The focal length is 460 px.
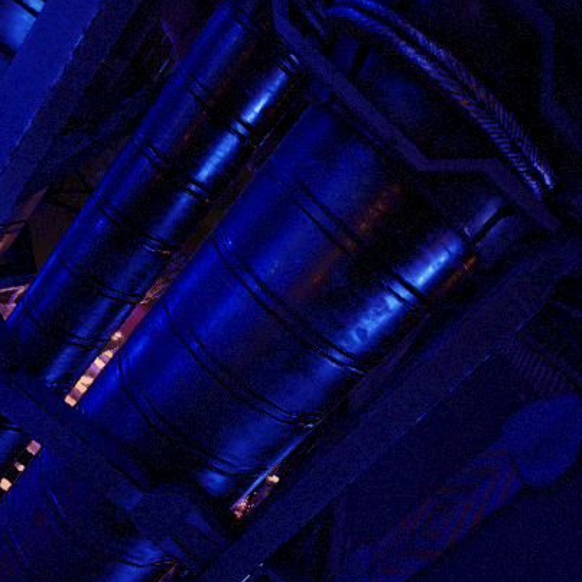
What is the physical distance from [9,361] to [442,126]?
2410mm

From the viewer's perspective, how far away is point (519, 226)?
231 centimetres

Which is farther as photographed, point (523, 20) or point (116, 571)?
point (116, 571)

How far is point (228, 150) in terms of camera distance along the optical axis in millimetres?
3212

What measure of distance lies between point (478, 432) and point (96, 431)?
348 cm

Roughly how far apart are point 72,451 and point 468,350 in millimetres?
2045

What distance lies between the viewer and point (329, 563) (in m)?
4.75

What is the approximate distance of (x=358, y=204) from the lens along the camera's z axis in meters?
2.26

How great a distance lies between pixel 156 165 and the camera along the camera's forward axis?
3.17 metres

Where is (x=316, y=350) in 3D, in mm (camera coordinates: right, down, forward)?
(145, 327, 2459)

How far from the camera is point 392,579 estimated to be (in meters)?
3.59

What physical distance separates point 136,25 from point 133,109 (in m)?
0.48

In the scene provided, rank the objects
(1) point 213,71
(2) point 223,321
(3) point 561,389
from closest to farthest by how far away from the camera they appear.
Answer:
(2) point 223,321, (1) point 213,71, (3) point 561,389

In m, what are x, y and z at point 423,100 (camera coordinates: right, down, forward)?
(0.58, -0.80, 2.05)

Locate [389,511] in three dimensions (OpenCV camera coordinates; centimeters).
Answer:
(103, 233, 456)

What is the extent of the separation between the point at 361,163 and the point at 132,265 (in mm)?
1902

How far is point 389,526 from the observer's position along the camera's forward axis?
4340mm

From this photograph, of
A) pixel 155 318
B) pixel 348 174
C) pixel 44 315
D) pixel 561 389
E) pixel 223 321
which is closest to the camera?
pixel 348 174

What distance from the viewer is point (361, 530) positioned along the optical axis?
4735 mm

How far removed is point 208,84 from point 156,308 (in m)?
1.40

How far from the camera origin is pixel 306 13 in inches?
112

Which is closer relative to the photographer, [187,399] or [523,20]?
[523,20]

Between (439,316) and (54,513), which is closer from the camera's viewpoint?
(54,513)
